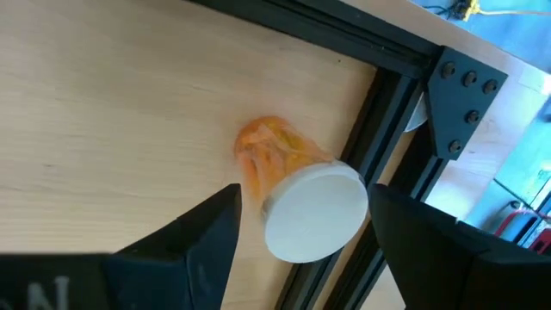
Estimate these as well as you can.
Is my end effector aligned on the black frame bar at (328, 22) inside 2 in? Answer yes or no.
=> No
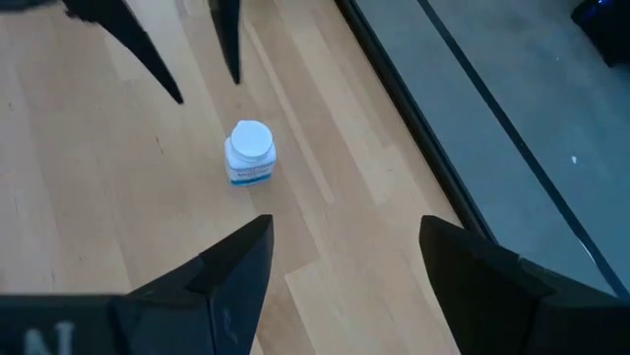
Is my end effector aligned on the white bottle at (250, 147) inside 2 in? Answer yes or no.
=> No
